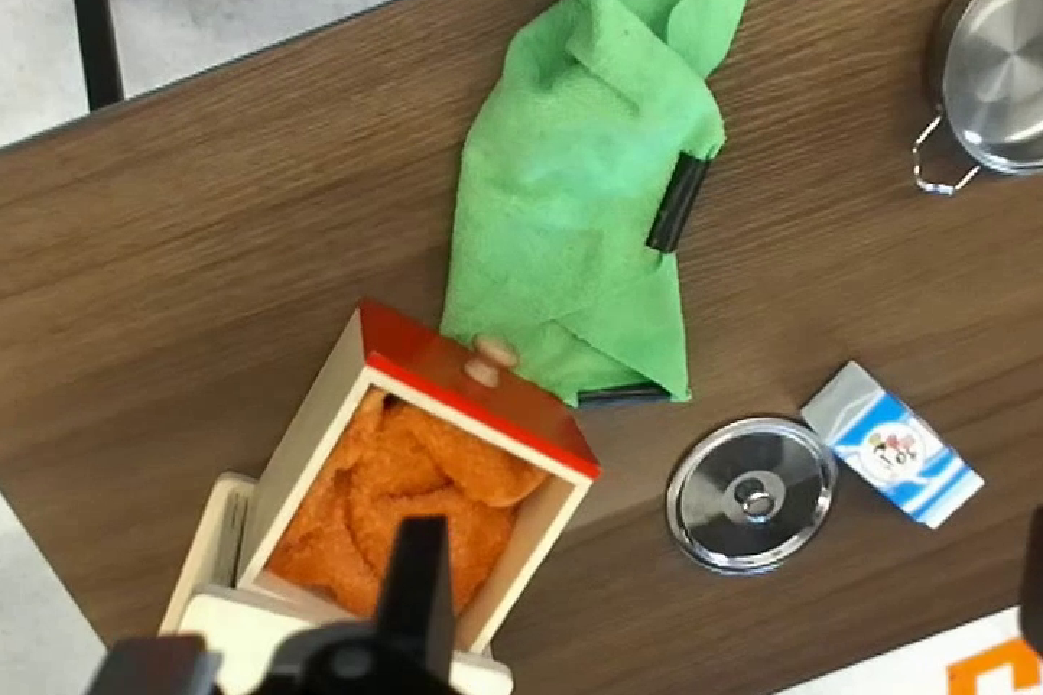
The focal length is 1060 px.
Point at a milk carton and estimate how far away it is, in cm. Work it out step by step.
Location: (894, 445)
Edges: (864, 479), (921, 418)
Size in pixels = √((921 - 864)² + (479 - 418)²) = 83 px
Physical size ≈ 4.5 cm
Depth = focal length · physical size / size in pixels = 1060 · 4.5 / 83 = 57.5 cm
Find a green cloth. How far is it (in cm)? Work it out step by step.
Location: (584, 188)
Edges: (470, 129), (708, 166)
Size in pixels = √((708 - 470)² + (166 - 129)²) = 241 px
Physical size ≈ 11.4 cm
Depth = focal length · physical size / size in pixels = 1060 · 11.4 / 241 = 50.1 cm
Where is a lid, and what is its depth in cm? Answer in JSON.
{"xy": [750, 494], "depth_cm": 60.4}
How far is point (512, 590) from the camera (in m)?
0.521
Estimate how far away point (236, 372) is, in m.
0.524
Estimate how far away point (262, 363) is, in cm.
52.4
